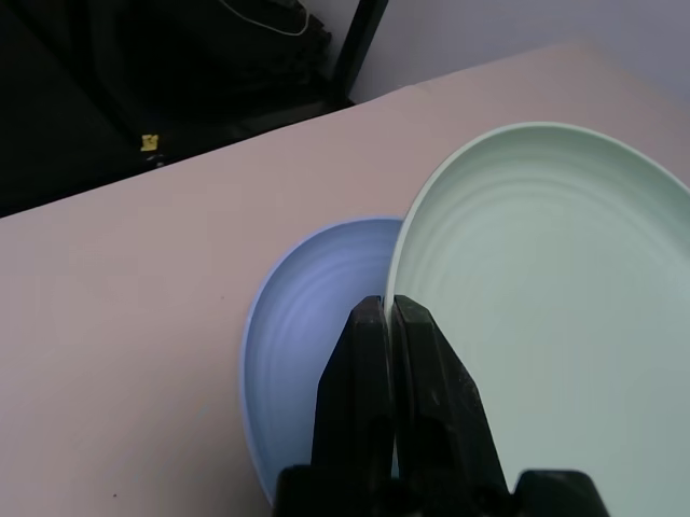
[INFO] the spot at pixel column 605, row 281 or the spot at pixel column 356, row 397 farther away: the spot at pixel column 605, row 281
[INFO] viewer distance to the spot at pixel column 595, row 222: 20.8 cm
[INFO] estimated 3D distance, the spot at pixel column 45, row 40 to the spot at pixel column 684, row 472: 132.2 cm
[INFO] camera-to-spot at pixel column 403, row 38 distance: 141.1 cm
